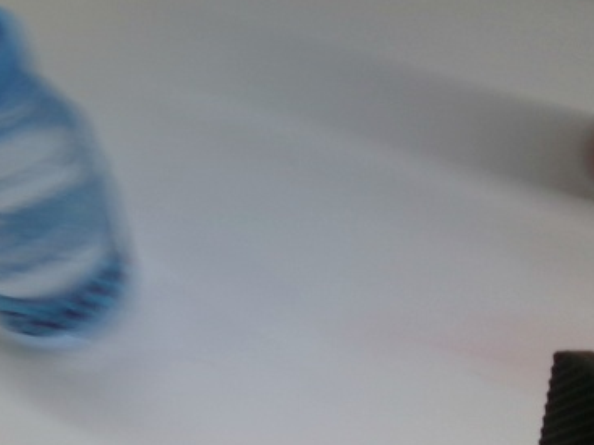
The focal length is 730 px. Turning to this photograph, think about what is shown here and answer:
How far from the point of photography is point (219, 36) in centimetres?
43.7

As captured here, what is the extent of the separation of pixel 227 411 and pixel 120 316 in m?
0.07

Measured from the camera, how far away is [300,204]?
1.217 ft

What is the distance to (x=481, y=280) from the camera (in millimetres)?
353

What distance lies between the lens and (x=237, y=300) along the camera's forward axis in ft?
1.11

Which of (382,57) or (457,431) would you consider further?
(382,57)

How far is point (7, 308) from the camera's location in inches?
11.91

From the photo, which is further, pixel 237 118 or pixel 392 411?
pixel 237 118

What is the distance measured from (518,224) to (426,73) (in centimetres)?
10.8

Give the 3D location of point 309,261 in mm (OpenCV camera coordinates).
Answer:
(6, 19, 353)

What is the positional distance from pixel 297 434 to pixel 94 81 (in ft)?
0.75

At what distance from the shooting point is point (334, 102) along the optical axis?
1.350ft

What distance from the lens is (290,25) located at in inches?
17.55

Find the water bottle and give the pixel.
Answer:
[29, 198]

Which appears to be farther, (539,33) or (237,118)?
(539,33)

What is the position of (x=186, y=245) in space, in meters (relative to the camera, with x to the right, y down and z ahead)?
(-0.053, 0.011, 0.353)

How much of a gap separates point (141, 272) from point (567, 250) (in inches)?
7.96

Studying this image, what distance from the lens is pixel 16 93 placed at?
0.737 feet
